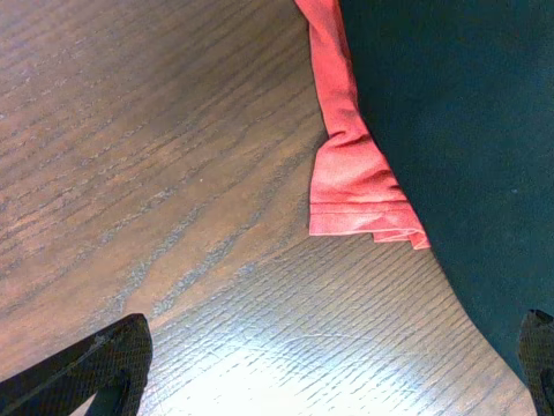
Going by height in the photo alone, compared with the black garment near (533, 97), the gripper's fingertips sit lower.
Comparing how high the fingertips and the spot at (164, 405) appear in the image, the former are higher.
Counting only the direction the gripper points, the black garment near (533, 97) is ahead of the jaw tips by 17.7 cm.
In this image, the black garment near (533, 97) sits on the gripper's right.
